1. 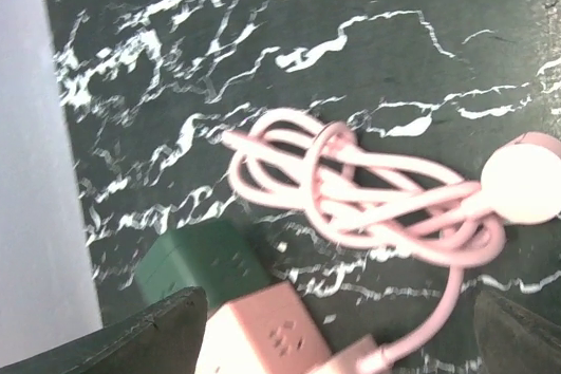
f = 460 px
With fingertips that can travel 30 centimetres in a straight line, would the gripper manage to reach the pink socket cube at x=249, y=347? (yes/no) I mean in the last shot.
yes
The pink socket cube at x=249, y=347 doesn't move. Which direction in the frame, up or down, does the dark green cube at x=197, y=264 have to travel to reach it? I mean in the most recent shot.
down
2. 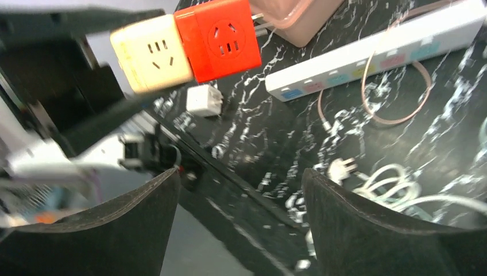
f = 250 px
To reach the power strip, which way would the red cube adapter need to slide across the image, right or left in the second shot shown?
right
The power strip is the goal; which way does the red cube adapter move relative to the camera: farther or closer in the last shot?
farther
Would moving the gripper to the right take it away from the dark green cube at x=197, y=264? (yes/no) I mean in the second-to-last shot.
yes
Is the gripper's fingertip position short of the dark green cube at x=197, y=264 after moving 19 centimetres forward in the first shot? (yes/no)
no
